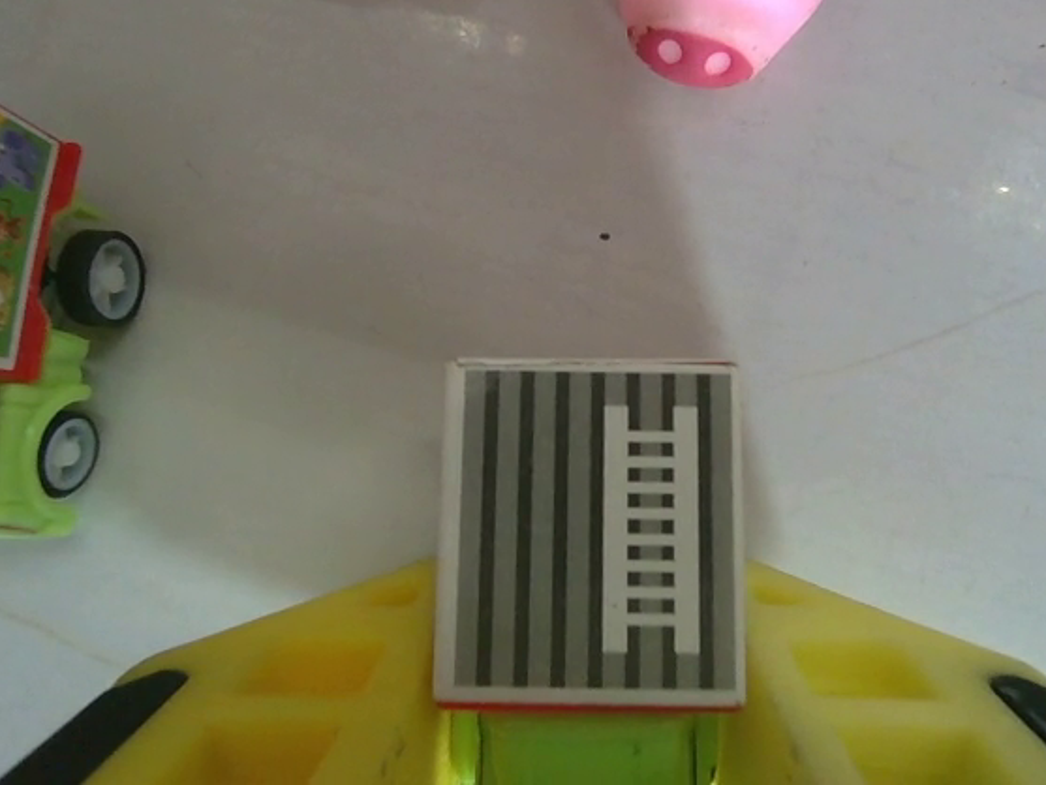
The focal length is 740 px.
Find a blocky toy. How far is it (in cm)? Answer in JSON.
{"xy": [49, 254], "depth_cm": 9.1}
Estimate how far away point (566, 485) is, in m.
0.06
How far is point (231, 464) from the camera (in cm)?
9.9
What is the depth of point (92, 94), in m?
0.11
